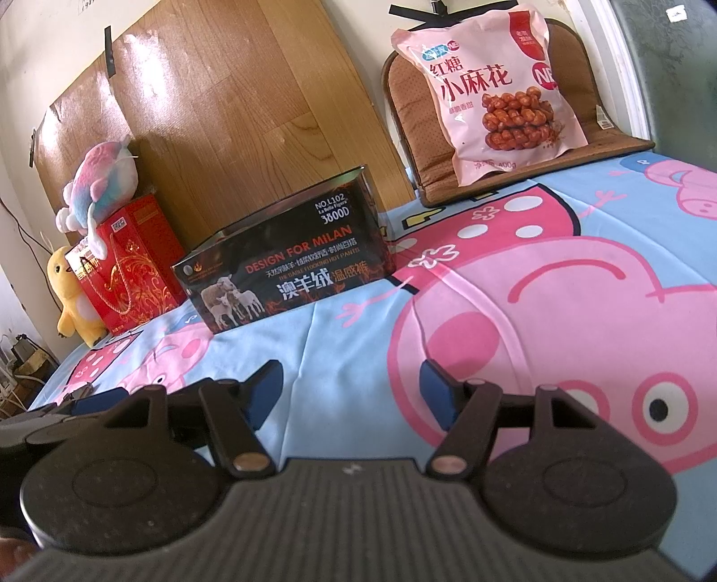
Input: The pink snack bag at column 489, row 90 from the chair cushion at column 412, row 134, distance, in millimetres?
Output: Around 146 millimetres.
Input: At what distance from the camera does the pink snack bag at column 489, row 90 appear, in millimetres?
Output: It's about 304 millimetres away.
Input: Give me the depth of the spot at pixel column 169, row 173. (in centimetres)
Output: About 54.2 centimetres.
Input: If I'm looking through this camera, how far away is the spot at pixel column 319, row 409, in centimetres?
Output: 16.9 centimetres or so.
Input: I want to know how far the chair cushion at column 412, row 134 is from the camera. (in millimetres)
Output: 433 millimetres, roughly.
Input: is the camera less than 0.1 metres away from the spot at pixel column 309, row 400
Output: nope
